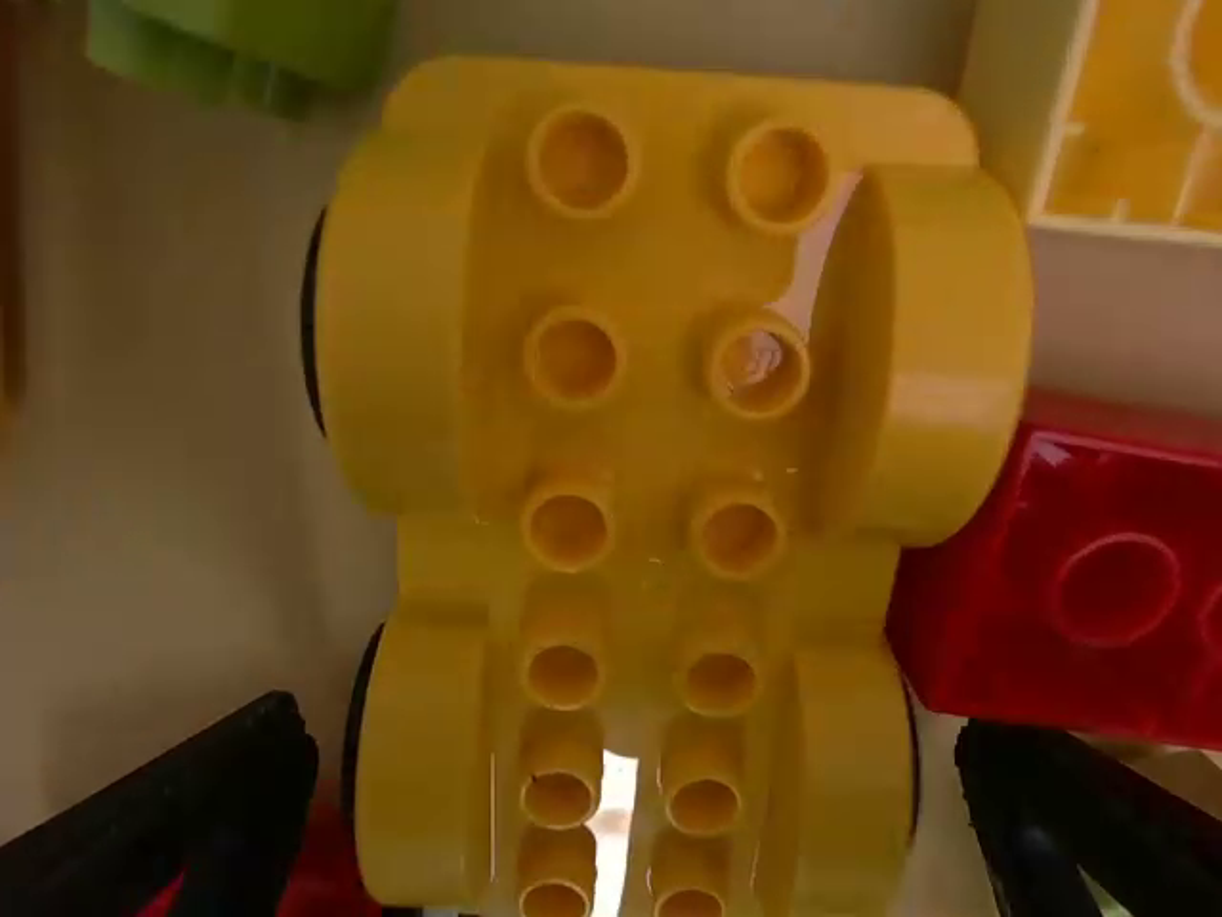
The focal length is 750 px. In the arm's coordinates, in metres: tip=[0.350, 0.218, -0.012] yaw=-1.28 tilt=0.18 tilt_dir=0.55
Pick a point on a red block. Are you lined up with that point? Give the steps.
Red block: at (1066, 612)
Going straight down, the gripper lands at: (631, 736)
Gap right in the image ≈ 0.045 m
Gap up in the image ≈ 0.023 m
Image right, in the arm's axes = (cos(yaw), sin(yaw)) = (cos(-1.28), sin(-1.28)) = (0.287, -0.958)
Image up, in the arm's axes = (-sin(yaw), cos(yaw)) = (0.958, 0.287)
Move = gap right × image right + gap up × image up = 0.045 × (0.287, -0.958) + 0.023 × (0.958, 0.287) = (0.035, -0.037) m
Goal = tip + move = (0.350, 0.218) + (0.035, -0.037) = (0.385, 0.181) m
Length of the move = √(0.035² + (-0.037)²) = 0.051 m
Lined up (within 0.02 m)? 0.051 ≥ 0.02, so no
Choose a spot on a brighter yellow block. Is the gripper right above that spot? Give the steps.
Brighter yellow block: at (655, 495)
Going straight down, the gripper lands at: (631, 736)
Gap right in the image ≈ 0.004 m
Gap up in the image ≈ 0.036 m
Image right, in the arm's axes = (cos(yaw), sin(yaw)) = (cos(-1.28), sin(-1.28)) = (0.287, -0.958)
Image up, in the arm's axes = (-sin(yaw), cos(yaw)) = (0.958, 0.287)
Move = gap right × image right + gap up × image up = 0.004 × (0.287, -0.958) + 0.036 × (0.958, 0.287) = (0.036, 0.006) m
Goal = tip + move = (0.350, 0.218) + (0.036, 0.006) = (0.386, 0.224) m
Length of the move = √(0.036² + 0.006²) = 0.036 m
Lined up (within 0.02 m)? 0.036 ≥ 0.02, so no
